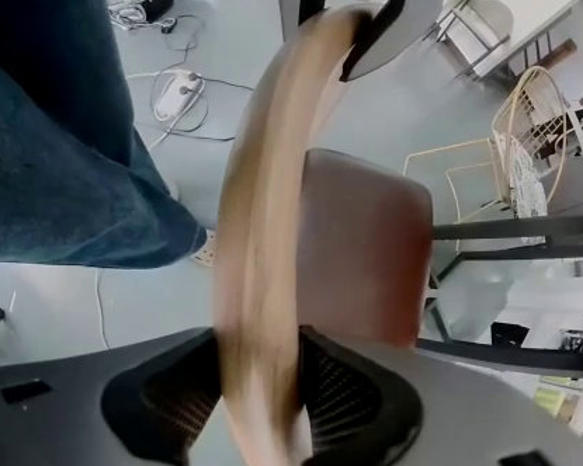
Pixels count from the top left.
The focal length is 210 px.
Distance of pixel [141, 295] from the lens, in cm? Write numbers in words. fifty-nine centimetres
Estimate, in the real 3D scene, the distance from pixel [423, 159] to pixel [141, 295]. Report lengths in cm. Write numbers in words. one hundred forty-two centimetres
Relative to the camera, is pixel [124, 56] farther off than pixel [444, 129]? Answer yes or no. no
